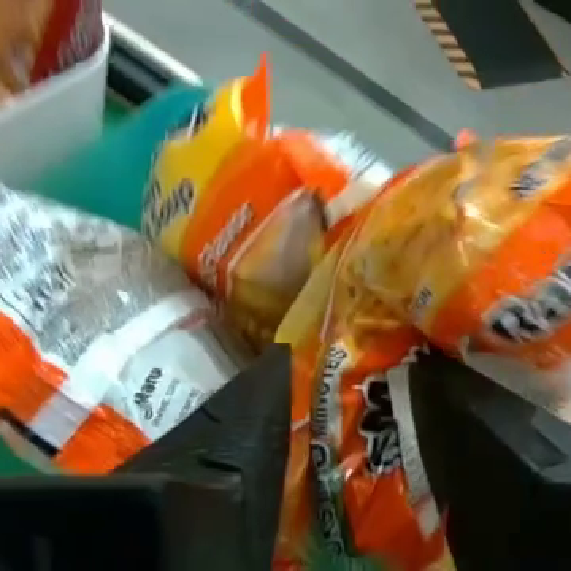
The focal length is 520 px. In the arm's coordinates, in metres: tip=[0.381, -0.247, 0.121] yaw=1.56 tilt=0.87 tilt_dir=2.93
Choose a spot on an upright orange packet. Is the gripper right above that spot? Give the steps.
Upright orange packet: pixel (348, 395)
Spot straight below the gripper: (363, 373)
Gap right in the image ≈ -0.007 m
Gap up in the image ≈ -0.008 m
Image right, in the arm's axes = (cos(yaw), sin(yaw)) = (cos(1.56), sin(1.56)) = (0.011, 1.000)
Image up, in the arm's axes = (-sin(yaw), cos(yaw)) = (-1.000, 0.011)
Move = gap right · image right + gap up · image up = -0.007 · (0.011, 1.000) + (-0.008) · (-1.000, 0.011) = (0.008, -0.007) m
Goal = tip + move = (0.381, -0.247) + (0.008, -0.007) = (0.389, -0.254) m
Length of the move = √(0.008² + (-0.007)²) = 0.011 m
Lined up (within 0.02 m)? 0.011 < 0.02, so yes
